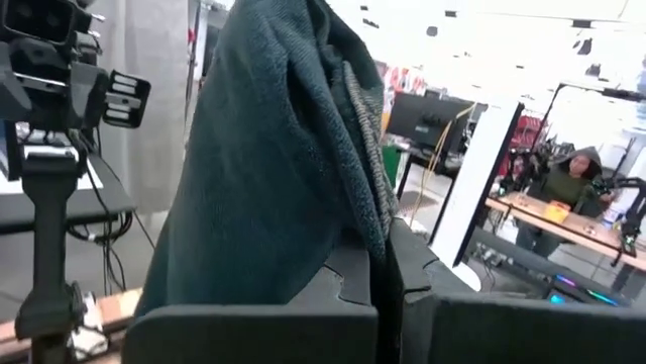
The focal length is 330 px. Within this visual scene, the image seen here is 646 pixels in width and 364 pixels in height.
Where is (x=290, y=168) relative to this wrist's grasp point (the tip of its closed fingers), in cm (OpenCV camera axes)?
(-2.3, -2.4, -0.3)

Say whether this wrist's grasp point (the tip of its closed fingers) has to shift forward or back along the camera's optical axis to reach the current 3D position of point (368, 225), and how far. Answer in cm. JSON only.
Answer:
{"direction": "back", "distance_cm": 2.0}

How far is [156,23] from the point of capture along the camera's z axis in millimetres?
1912

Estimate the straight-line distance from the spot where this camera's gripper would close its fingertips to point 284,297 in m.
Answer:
0.034

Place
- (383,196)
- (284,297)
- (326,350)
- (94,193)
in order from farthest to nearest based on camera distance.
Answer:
(94,193)
(284,297)
(383,196)
(326,350)

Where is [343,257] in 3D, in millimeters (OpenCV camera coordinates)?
(4, 17, 79)

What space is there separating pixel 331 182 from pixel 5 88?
29.9 cm

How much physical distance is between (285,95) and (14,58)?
0.313 metres

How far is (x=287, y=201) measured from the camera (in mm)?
110

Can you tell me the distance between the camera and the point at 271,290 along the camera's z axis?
0.117m

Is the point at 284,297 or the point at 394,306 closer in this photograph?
the point at 394,306

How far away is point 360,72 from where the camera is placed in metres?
0.106

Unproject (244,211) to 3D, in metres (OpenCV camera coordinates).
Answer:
(-0.030, 0.009, 0.117)

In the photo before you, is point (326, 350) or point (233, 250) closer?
point (326, 350)

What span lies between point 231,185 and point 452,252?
38.58 inches

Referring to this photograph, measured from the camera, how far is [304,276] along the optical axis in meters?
0.112

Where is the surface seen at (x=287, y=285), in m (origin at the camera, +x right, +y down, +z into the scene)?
(-0.014, 0.035, 0.115)

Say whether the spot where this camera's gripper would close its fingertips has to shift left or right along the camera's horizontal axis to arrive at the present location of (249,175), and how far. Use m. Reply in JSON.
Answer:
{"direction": "left", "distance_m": 0.038}

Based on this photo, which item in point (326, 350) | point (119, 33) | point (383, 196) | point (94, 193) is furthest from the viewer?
point (119, 33)

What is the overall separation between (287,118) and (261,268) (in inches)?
2.12

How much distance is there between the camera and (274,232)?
11.3cm

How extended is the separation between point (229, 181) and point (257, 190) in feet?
0.044

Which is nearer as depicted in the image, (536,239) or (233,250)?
(233,250)

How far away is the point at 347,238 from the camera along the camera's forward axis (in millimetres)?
92

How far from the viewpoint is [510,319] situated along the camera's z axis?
0.035 metres

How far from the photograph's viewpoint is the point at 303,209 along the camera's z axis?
4.27 inches

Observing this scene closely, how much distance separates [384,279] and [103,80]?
35.3cm
